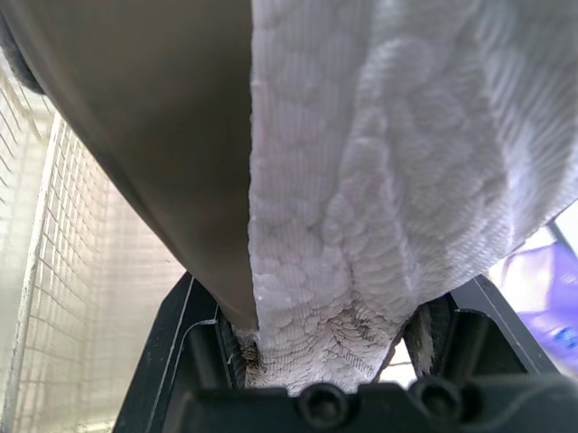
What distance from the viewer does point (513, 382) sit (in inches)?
2.14

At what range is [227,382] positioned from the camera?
7.2cm

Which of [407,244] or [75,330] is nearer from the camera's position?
[407,244]

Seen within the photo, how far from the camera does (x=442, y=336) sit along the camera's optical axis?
68 millimetres

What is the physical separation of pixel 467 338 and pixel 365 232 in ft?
0.10

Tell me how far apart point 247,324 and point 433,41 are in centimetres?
5.7

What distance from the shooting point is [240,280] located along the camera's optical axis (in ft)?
0.21

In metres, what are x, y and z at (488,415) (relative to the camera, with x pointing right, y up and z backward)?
(0.029, -0.028, -0.050)

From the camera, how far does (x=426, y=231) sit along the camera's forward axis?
0.06 m

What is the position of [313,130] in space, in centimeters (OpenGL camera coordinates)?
(0.4, 1.3, -5.4)

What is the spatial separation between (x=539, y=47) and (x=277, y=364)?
76 mm

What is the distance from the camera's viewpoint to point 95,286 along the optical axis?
28.8 cm

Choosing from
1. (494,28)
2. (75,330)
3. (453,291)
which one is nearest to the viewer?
(494,28)

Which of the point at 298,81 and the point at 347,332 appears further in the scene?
the point at 347,332

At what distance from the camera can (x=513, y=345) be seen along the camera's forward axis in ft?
0.20

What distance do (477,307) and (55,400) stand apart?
293mm

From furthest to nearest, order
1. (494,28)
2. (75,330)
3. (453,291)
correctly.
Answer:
(75,330)
(453,291)
(494,28)

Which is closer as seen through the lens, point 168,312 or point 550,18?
point 550,18

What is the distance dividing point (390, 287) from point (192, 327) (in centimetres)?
3.7

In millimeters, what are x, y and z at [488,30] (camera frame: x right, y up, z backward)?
(27, 25, -47)

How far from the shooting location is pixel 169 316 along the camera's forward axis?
0.07m

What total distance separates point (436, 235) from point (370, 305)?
1.8cm

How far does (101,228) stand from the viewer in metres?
0.31
